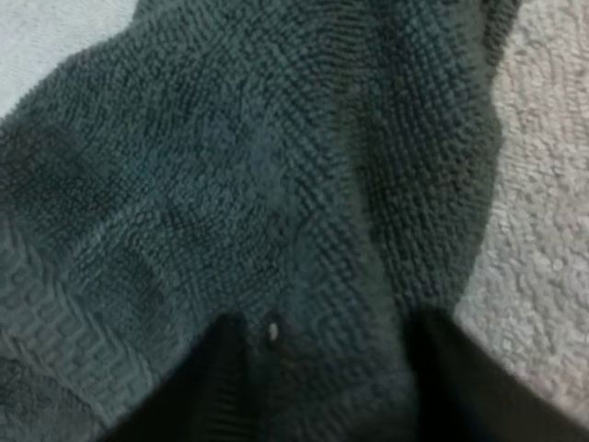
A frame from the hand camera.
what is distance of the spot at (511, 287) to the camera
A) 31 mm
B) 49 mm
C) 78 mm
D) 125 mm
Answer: D) 125 mm
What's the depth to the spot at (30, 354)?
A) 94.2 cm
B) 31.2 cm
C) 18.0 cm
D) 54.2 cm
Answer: C) 18.0 cm
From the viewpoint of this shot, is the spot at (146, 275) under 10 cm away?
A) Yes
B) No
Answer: B) No
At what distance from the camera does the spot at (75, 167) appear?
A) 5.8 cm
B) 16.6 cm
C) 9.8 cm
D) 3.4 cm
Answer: B) 16.6 cm
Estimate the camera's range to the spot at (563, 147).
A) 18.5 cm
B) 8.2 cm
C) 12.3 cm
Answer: C) 12.3 cm
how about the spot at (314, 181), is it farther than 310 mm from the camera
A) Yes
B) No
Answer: B) No
